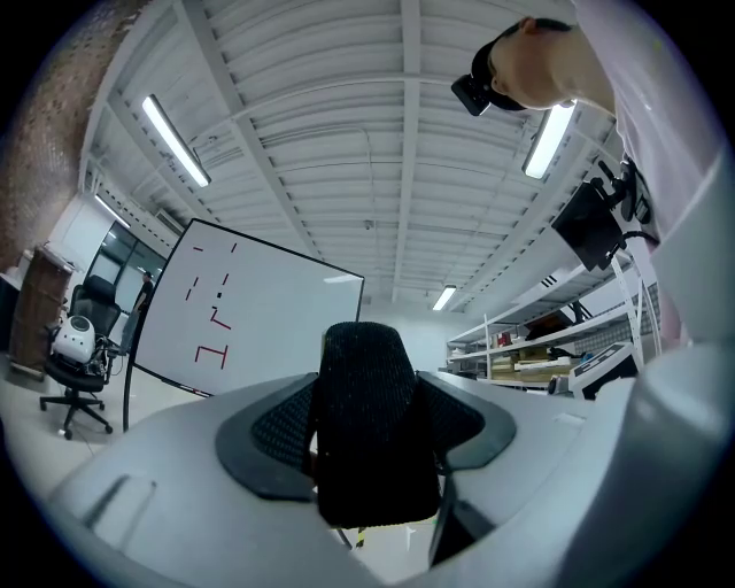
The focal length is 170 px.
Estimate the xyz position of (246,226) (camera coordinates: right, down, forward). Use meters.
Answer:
(-2.240, -1.200, 2.750)

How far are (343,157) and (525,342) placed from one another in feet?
9.190

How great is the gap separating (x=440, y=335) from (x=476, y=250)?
258.9 centimetres

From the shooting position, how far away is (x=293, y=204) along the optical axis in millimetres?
2226

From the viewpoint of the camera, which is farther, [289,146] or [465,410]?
[289,146]

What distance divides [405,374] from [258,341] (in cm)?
93.8

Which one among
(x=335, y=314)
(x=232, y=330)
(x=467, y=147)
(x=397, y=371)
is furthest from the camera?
(x=467, y=147)

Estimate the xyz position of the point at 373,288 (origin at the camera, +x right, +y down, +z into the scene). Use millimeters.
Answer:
(195, -57, 4597)

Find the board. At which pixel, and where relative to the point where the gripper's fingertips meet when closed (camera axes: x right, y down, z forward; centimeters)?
(247, 327), offset (-62.9, 14.0, 68.2)

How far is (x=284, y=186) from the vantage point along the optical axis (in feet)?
6.349

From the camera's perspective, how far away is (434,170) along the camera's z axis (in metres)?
1.526

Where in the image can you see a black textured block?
(368, 438)

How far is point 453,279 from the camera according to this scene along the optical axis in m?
3.508

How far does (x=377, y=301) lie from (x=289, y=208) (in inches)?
128.77

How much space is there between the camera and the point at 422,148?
1342 millimetres

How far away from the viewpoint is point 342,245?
3.020 meters

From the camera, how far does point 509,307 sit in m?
3.322

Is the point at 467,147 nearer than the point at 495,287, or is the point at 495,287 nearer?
the point at 467,147

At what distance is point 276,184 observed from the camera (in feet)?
5.880
